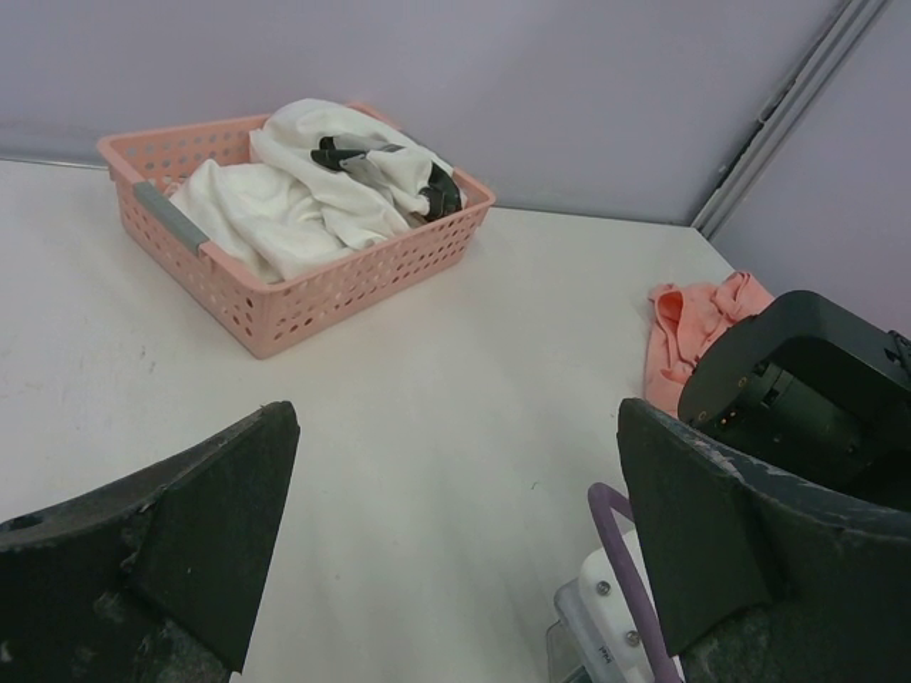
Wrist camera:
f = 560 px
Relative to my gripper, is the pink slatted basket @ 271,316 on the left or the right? left
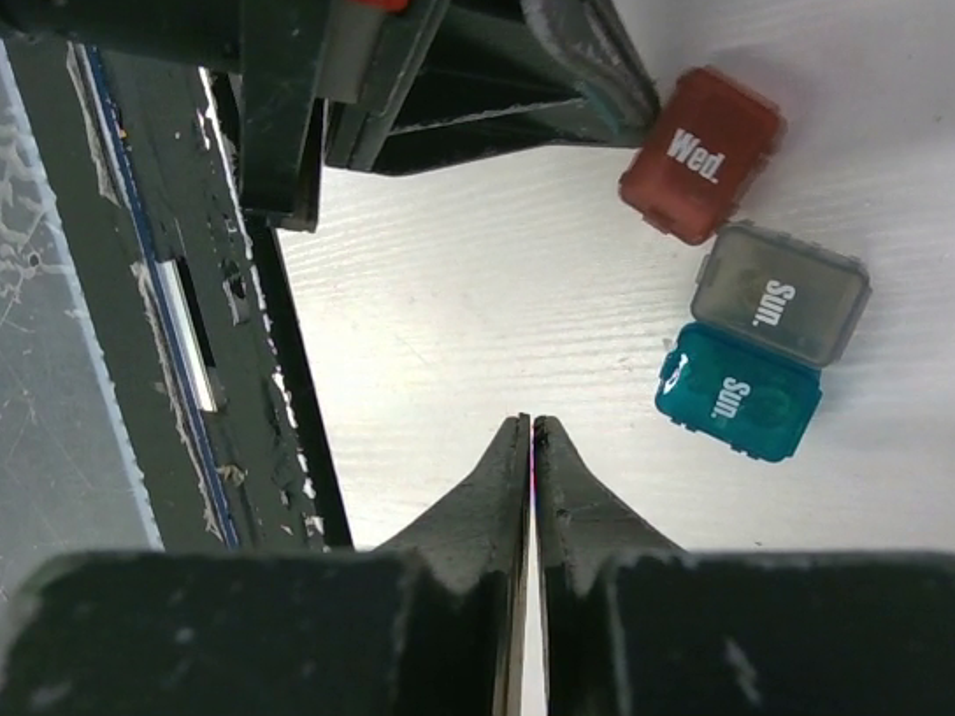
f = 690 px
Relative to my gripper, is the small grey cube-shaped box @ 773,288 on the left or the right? right
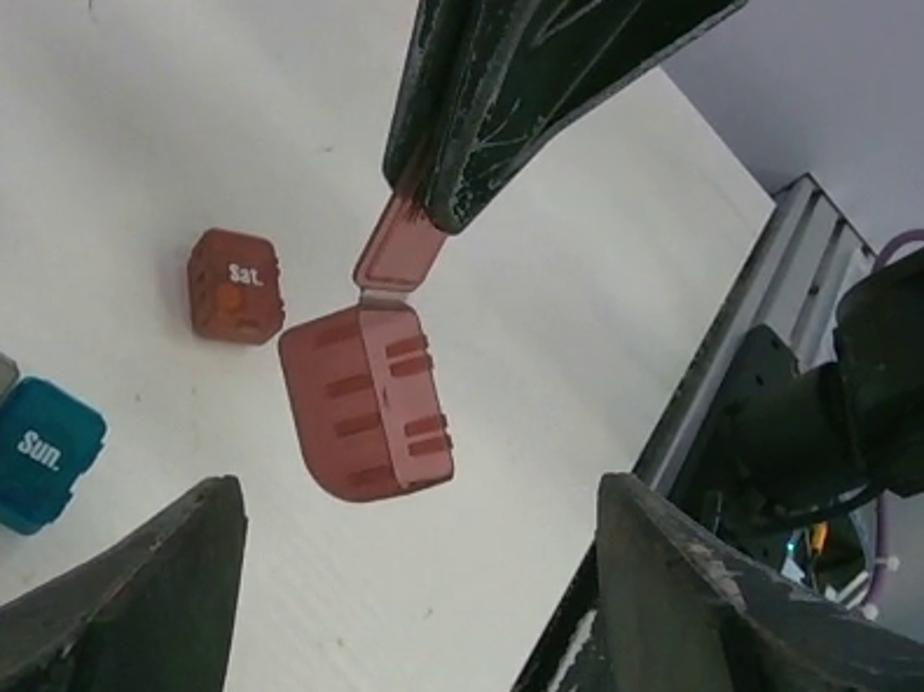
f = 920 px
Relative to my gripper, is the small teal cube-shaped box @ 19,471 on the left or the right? left
